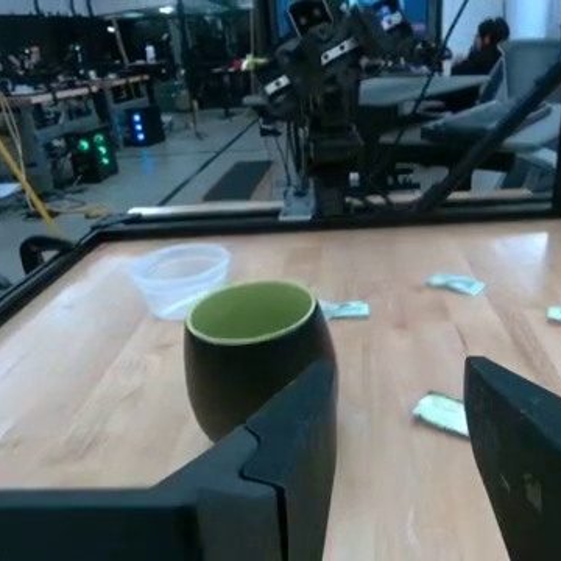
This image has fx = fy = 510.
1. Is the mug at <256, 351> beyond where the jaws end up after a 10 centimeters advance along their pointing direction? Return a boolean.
True
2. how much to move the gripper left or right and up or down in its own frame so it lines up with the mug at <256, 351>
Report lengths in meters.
Move 0.066 meters to the left and 0.083 meters down.
